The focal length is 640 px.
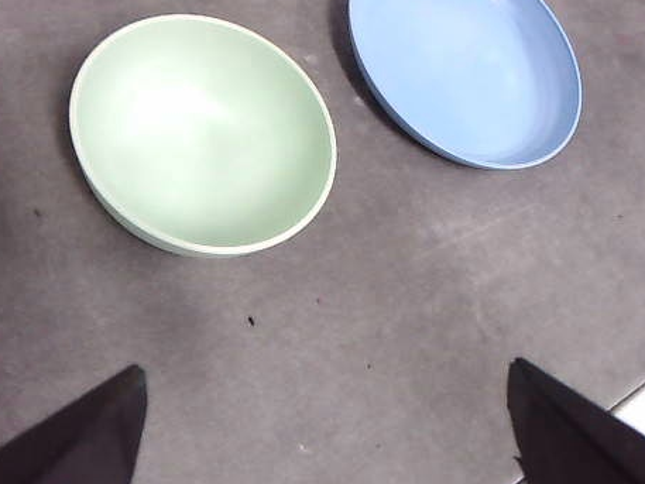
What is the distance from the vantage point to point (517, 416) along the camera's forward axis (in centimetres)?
11.6

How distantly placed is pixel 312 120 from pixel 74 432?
0.949ft

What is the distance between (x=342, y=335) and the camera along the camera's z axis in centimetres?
37.5

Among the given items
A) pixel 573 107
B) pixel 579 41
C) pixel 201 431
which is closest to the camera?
pixel 201 431

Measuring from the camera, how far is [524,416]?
0.111 m

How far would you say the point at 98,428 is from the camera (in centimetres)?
10.1

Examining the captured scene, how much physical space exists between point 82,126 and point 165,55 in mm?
70

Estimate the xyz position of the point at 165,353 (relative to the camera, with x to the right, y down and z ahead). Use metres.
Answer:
(-0.080, 0.057, 0.332)

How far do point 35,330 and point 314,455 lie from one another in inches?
6.07

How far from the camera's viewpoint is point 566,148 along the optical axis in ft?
1.668

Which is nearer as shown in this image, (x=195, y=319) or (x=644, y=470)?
(x=644, y=470)

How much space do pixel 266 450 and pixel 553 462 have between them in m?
0.254

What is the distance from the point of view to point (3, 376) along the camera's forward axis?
0.300m

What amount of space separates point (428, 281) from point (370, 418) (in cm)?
9.8

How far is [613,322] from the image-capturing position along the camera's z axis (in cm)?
46.3

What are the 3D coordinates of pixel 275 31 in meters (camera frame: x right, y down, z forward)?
(-0.032, -0.143, 0.434)

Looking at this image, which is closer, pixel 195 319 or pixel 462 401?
pixel 195 319

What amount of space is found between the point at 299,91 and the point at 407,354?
0.169 m

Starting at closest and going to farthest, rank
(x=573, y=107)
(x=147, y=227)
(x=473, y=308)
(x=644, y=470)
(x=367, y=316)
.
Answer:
(x=644, y=470) → (x=147, y=227) → (x=367, y=316) → (x=473, y=308) → (x=573, y=107)

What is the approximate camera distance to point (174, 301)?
1.128ft

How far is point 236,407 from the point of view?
1.106 ft

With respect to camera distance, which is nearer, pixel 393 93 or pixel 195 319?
pixel 195 319

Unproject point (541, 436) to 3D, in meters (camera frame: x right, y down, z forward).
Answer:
(0.035, 0.031, 0.104)
